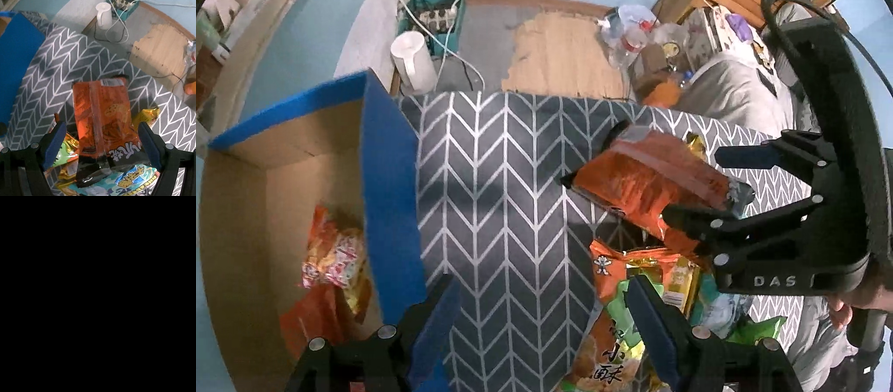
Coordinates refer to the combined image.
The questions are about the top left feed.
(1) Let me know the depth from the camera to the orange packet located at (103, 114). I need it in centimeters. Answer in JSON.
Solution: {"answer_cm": 12}
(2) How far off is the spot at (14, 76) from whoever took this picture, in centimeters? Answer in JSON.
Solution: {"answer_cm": 20}
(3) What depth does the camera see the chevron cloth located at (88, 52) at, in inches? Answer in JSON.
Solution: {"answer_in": 8}
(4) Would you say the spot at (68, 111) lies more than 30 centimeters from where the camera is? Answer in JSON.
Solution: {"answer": false}
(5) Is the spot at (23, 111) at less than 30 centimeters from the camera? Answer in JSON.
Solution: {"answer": true}
